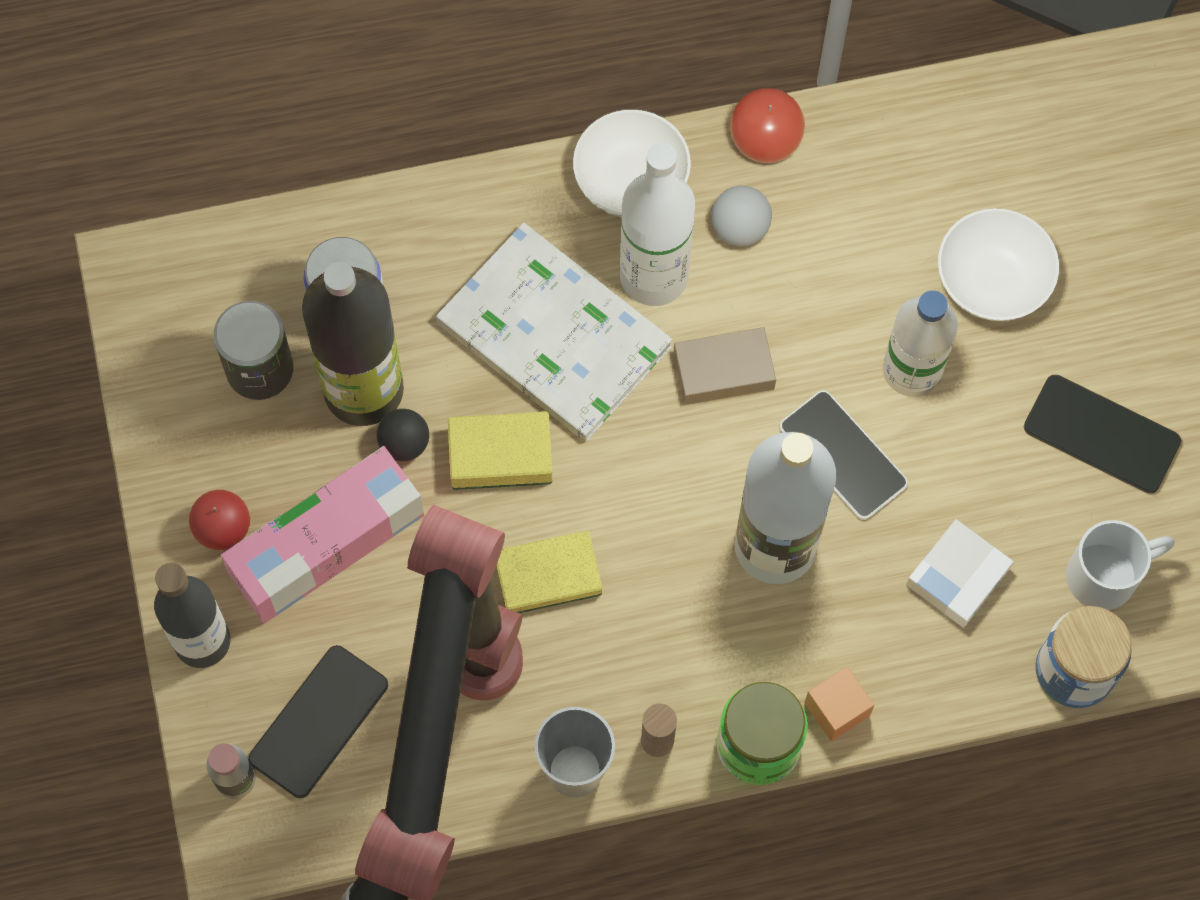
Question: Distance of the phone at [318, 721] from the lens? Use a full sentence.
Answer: The distance from the camera to the phone at [318, 721] is 9.2 ft.

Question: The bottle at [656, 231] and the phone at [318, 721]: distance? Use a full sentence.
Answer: The distance of the bottle at [656, 231] from the phone at [318, 721] is about 2.0 ft.

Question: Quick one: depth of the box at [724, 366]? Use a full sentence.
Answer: The distance between the lens and the box at [724, 366] is 9.6 ft.

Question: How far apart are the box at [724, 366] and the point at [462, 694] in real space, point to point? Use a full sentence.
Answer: The box at [724, 366] and the point at [462, 694] are 1.5 ft apart.

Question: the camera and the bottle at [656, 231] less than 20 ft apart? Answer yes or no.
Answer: yes

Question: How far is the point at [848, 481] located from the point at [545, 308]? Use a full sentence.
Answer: The distance separating the point at [848, 481] and the point at [545, 308] is roughly 1.2 ft.

